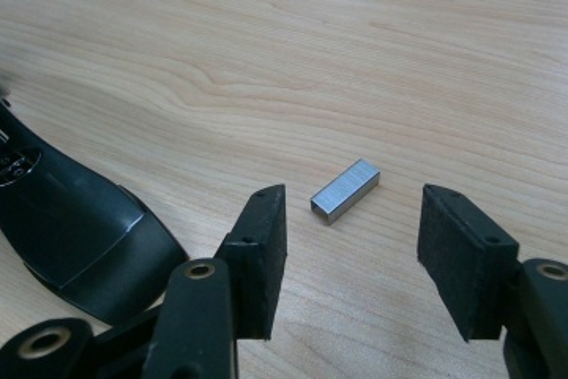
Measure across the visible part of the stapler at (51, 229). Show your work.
Actual span ~ 5.0 cm
Edges: (26, 264), (94, 172)
Span in pixels = sqrt((94 - 26)**2 + (264 - 172)**2) = 114 px
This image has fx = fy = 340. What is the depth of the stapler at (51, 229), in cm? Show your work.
Distance = focal length * actual span / span in pixels = 340 * 5.0 / 114 = 14.9 cm
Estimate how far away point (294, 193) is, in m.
0.172
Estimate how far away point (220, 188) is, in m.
0.177
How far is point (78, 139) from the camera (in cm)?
20.6
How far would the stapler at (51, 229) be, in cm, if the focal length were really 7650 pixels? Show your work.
Distance = focal length * actual span / span in pixels = 7650 * 5.0 / 114 = 335.5 cm
